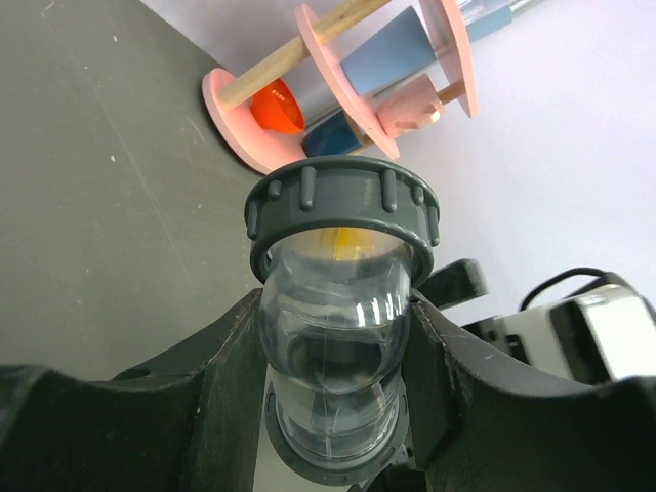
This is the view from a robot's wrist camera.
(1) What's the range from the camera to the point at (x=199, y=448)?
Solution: ~2.6 in.
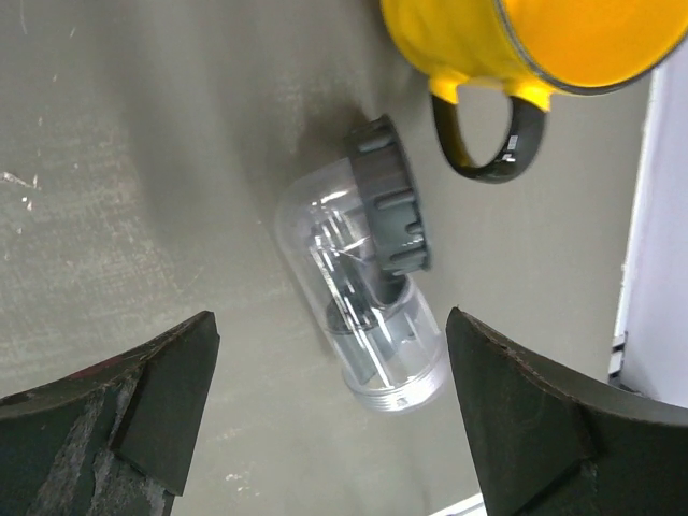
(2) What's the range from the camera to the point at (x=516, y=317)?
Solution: ~11.2 in.
